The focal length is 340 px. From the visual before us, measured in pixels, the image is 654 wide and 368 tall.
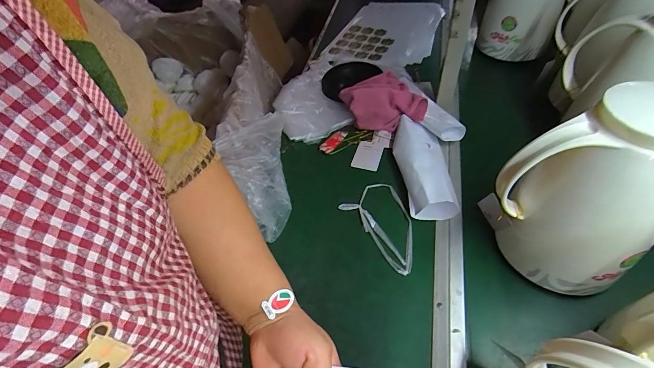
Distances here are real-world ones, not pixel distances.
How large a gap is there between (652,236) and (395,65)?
1.968ft

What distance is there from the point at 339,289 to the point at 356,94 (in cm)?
37.9

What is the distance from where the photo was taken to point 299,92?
778 mm

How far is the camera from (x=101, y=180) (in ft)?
0.68

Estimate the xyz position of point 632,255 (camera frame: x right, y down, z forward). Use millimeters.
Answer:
(343, 80, 386)

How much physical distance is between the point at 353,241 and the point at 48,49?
17.58 inches

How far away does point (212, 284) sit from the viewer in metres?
0.33

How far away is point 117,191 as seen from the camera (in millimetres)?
219

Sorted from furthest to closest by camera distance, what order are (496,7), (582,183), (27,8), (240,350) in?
(496,7), (240,350), (582,183), (27,8)

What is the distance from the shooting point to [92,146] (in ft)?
0.64

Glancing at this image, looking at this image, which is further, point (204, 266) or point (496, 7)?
point (496, 7)

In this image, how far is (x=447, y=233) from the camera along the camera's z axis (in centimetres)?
54.0

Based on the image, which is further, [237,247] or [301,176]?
[301,176]

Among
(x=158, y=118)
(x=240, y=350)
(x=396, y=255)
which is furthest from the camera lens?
(x=396, y=255)

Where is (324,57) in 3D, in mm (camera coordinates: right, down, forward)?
(-6, -329, 893)

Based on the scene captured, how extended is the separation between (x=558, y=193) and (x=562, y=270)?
110 millimetres

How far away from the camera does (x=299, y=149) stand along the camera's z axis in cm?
68.8

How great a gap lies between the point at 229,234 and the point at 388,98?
1.507 feet

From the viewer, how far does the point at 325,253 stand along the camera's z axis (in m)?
0.54

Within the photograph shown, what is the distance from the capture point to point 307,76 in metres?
0.83

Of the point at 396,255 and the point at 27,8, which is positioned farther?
the point at 396,255

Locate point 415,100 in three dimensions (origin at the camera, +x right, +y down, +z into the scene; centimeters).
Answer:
(16.9, -15.9, 65.8)

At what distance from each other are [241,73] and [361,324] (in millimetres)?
527
